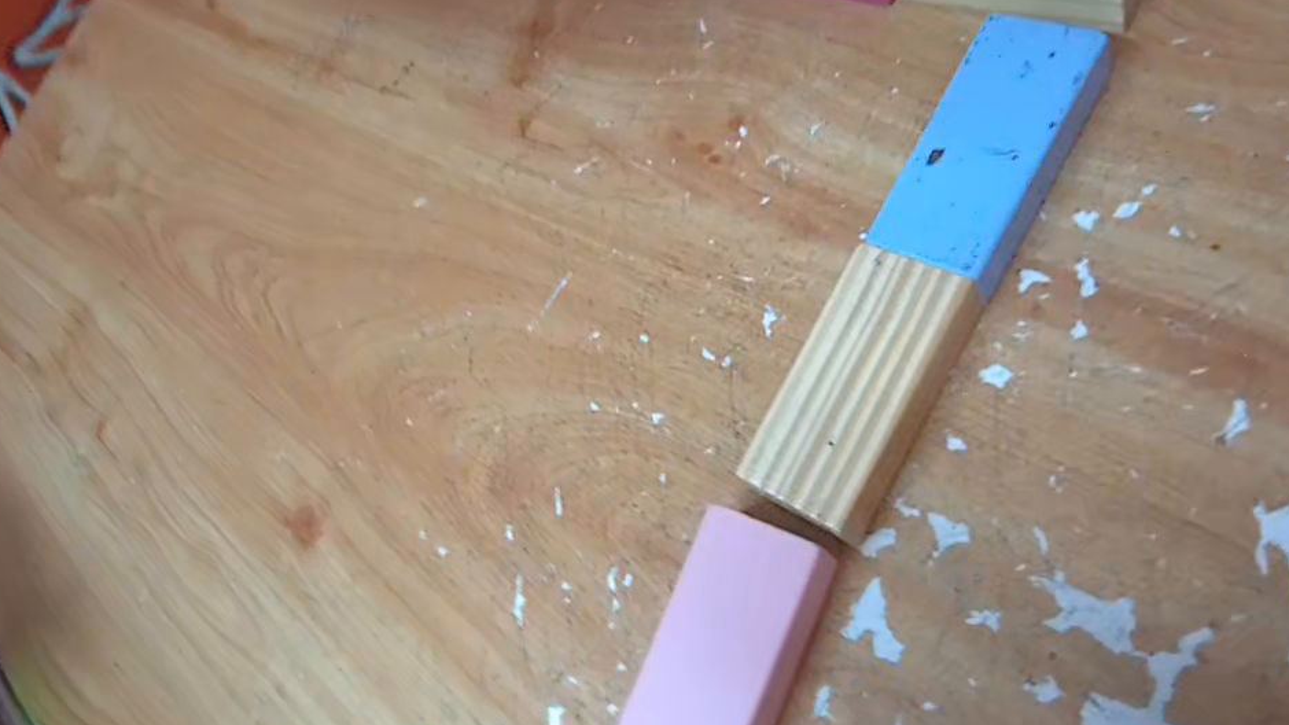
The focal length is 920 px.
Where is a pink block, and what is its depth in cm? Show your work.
Position in the image: (747, 604)
Endpoints: (654, 639), (786, 694)
Apparent size = √((786 - 654)² + (694 - 639)²) = 143 px
Physical size ≈ 3.1 cm
Depth = focal length × physical size / apparent size = 920 × 3.1 / 143 = 19.9 cm
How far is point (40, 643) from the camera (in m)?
0.34
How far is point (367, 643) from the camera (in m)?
0.27
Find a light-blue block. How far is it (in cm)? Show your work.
Position in the image: (1031, 77)
Endpoints: (931, 264), (1058, 24)
Apparent size = √((1058 - 931)² + (264 - 24)²) = 272 px
Physical size ≈ 6.1 cm
Depth = focal length × physical size / apparent size = 920 × 6.1 / 272 = 20.6 cm
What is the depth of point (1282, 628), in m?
0.17
